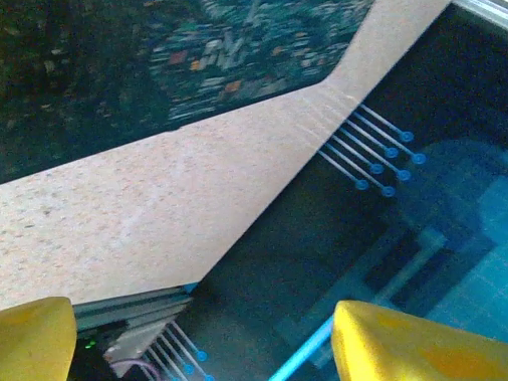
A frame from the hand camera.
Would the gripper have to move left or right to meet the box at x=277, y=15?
Aligning the TCP with the box at x=277, y=15 requires a shift to the right.
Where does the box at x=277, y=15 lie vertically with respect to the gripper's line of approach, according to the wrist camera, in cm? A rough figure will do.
The tool-frame vertical offset from the gripper line to the box at x=277, y=15 comes out to 6 cm up.
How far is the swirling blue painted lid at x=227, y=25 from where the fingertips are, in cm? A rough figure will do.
Right now, the swirling blue painted lid at x=227, y=25 is 9 cm from the gripper tips.
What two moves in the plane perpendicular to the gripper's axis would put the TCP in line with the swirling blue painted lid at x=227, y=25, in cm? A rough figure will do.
In the end effector's frame, pointing the fingers straight at the swirling blue painted lid at x=227, y=25 calls for a shift of 1 cm right and 6 cm up.
